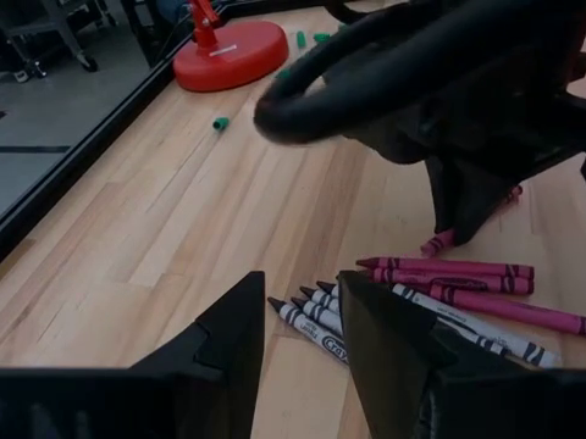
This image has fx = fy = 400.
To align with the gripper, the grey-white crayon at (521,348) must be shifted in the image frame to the left.
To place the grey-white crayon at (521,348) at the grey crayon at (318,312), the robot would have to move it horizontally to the left in the image.
